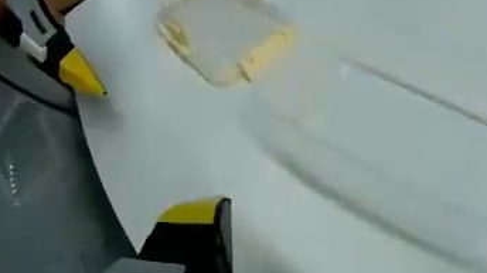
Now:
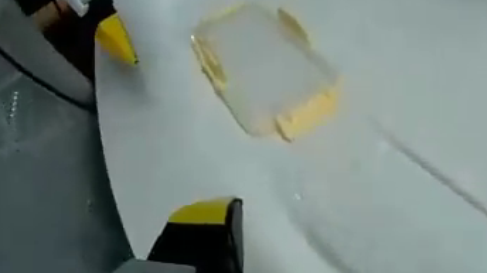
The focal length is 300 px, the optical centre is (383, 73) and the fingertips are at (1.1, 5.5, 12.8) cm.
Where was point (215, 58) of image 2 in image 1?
[178, 26]
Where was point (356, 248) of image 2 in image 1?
[330, 160]
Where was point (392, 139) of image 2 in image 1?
[356, 63]
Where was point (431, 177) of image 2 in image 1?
[399, 88]
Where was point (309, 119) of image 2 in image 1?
[267, 57]
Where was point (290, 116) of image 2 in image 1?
[251, 58]
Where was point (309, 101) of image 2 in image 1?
[265, 42]
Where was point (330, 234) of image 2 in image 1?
[300, 150]
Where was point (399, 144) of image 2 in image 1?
[364, 67]
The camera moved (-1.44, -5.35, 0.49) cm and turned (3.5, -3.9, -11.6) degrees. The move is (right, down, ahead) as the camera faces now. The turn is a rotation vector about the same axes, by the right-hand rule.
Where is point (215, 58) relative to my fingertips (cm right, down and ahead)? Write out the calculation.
Same point in image 1: (178, 26)
Lens distortion: too large to triangulate
Depth ≈ 24.1 cm
Right of the camera ≈ -15.2 cm
Down from the camera ≈ -1.4 cm
Offset = (right, down, depth) - fingertips = (-15.2, -1.4, 24.1) - (1.1, 5.5, 12.8) = (-16.3, -6.9, 11.3) cm
Would closing now pinch that exact spot? no
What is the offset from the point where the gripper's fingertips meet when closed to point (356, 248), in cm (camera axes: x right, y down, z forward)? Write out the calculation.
Same point in image 1: (330, 160)
Lens distortion: too large to triangulate
Depth ≈ 17.9 cm
Right of the camera ≈ -1.9 cm
Down from the camera ≈ 11.9 cm
Offset = (right, down, depth) - fingertips = (-1.9, 11.9, 17.9) - (1.1, 5.5, 12.8) = (-3.0, 6.4, 5.1) cm
Would closing now pinch that exact spot? no
